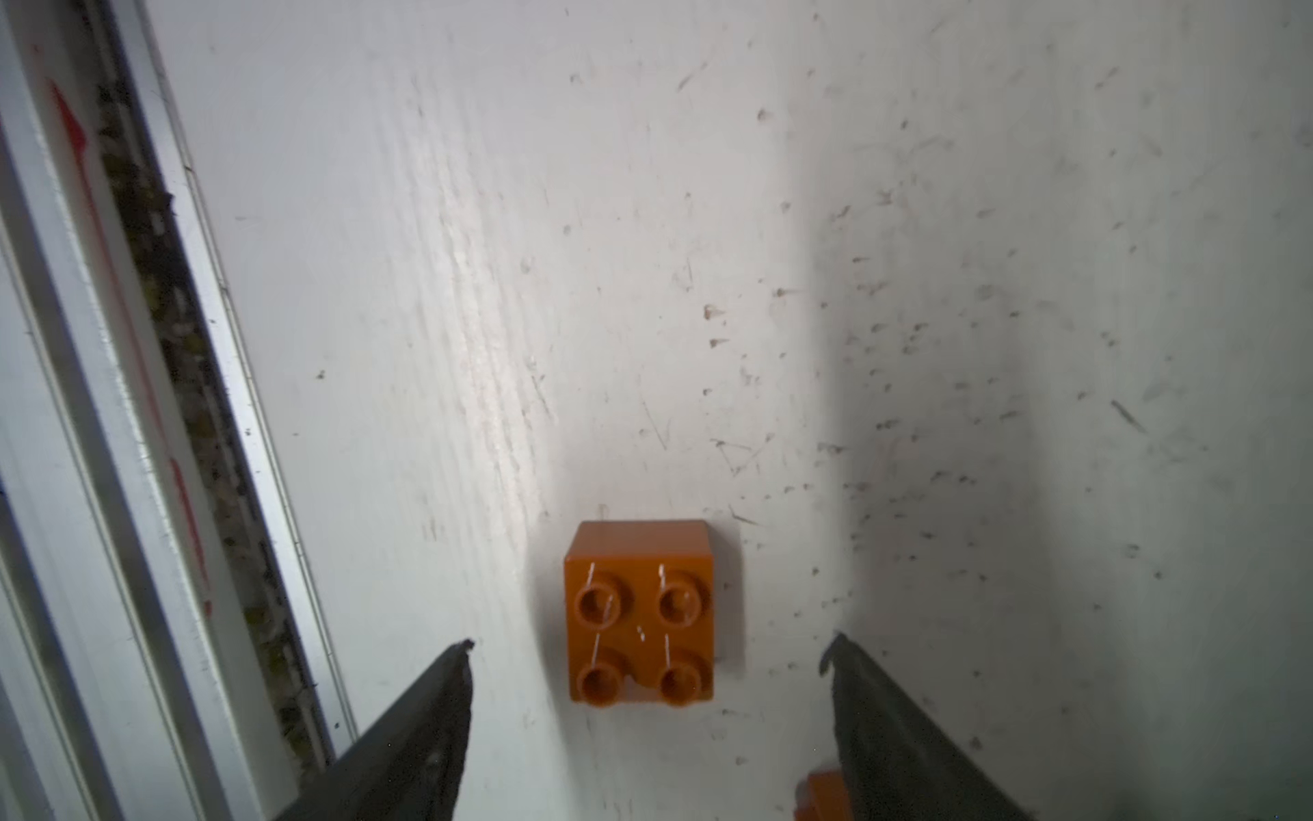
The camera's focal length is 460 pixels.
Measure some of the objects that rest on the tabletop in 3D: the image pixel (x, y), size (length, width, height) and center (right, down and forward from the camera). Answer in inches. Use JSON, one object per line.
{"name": "orange toy brick", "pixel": [639, 605], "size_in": [1.2, 1.2, 0.9], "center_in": [-0.1, 1.6, 4.2]}

